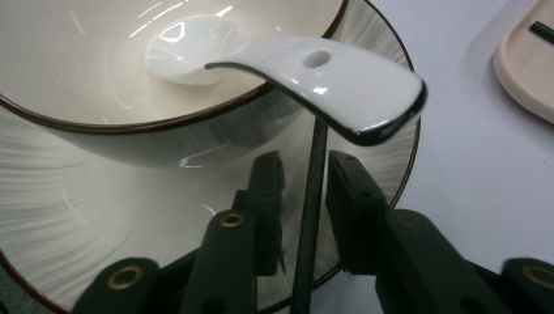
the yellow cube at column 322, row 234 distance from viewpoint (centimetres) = yellow cube not found
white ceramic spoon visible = 1
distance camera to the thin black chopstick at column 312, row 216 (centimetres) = 7.7
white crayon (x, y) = not in frame
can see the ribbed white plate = 1
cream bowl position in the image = column 77, row 59
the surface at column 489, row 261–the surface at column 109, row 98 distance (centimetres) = 16.8
